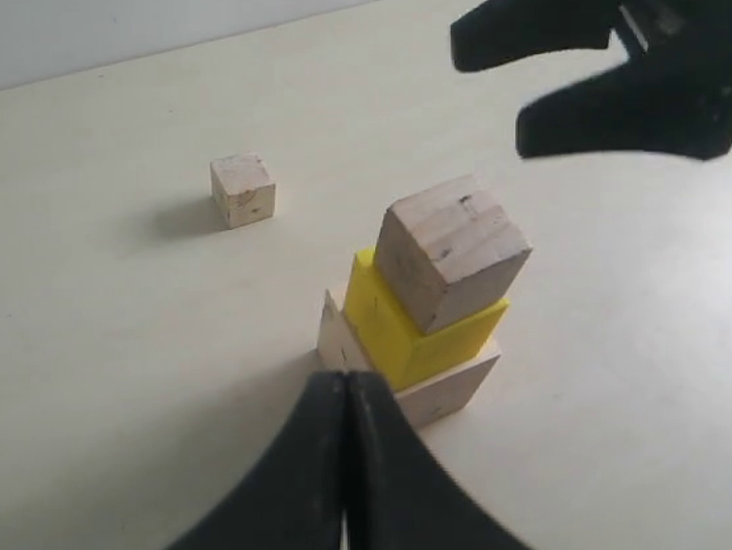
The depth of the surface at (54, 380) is 42 cm.
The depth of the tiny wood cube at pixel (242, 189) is 48 cm.
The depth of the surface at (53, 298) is 46 cm.
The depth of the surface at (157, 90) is 59 cm.
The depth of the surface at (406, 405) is 39 cm.
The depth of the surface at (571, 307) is 52 cm.
